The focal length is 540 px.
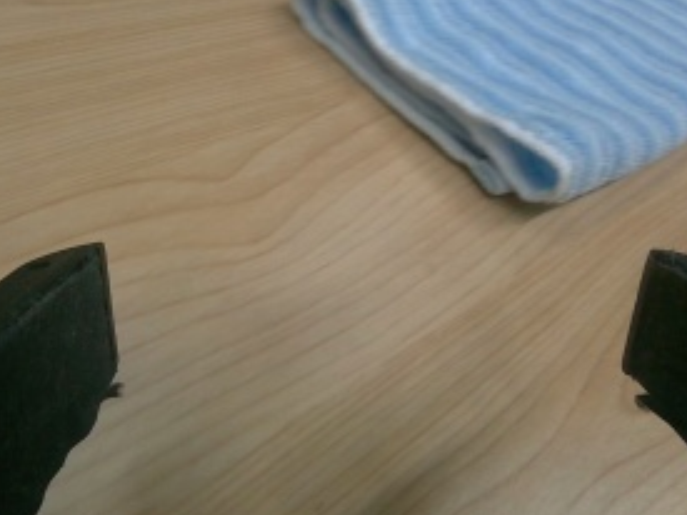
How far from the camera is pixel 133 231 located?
0.15 m

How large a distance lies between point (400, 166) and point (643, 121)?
0.09m

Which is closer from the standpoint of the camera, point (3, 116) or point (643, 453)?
point (643, 453)

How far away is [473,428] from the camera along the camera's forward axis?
13.5 centimetres

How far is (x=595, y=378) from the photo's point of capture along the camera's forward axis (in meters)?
0.15

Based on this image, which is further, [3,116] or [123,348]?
[3,116]

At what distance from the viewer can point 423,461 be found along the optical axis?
12.7cm

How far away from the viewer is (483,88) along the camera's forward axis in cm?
19.0

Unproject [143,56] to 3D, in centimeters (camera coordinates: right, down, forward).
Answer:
(-7.3, -7.3, 19.3)

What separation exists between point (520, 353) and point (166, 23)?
0.17 m

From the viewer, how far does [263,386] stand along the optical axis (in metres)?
0.13

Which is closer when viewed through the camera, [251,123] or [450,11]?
[251,123]

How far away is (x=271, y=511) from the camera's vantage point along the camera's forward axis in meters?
0.12

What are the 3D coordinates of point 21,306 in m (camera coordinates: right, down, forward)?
(-0.040, 0.006, 0.066)

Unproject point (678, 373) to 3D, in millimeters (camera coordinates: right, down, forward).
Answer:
(49, 17, 82)

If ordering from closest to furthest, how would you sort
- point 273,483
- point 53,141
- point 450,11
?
1. point 273,483
2. point 53,141
3. point 450,11

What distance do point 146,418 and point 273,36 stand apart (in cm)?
15.7

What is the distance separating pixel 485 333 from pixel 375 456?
4.8 cm

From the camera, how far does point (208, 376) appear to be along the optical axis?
0.423ft

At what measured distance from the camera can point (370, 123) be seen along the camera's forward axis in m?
0.20

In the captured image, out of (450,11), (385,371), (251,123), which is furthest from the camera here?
(450,11)

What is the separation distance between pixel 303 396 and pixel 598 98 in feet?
0.51

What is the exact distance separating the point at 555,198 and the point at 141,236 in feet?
0.41
